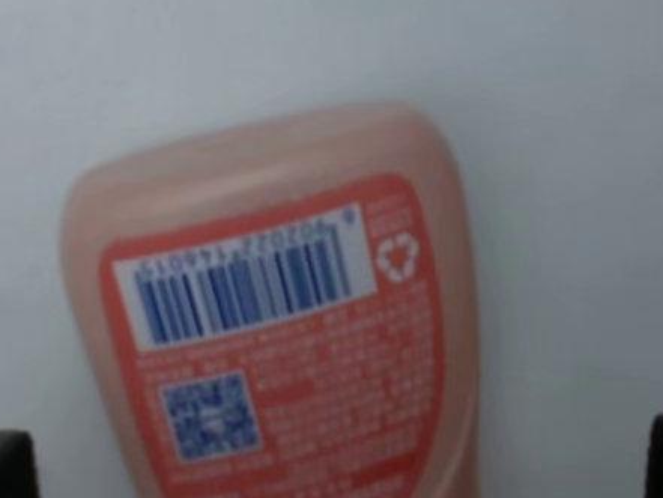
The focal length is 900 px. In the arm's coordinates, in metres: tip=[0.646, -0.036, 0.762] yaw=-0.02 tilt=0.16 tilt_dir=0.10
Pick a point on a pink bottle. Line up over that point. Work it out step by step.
Pink bottle: pixel (271, 274)
Going straight down, the gripper lands at: (339, 449)
Error right in the image ≈ -0.007 m
Error up in the image ≈ 0.025 m
Image right, in the arm's axes = (cos(yaw), sin(yaw)) = (cos(-0.02), sin(-0.02)) = (1.000, -0.020)
Image up, in the arm's axes = (-sin(yaw), cos(yaw)) = (0.020, 1.000)
Move = error right × image right + error up × image up = -0.007 × (1.000, -0.020) + 0.025 × (0.020, 1.000) = (-0.007, 0.025) m
Goal = tip + move = (0.646, -0.036) + (-0.007, 0.025) = (0.639, -0.011) m
Length of the move = √((-0.007)² + 0.025²) = 0.026 m
Lined up already (within 0.02 m)? 0.026 ≥ 0.02, so no
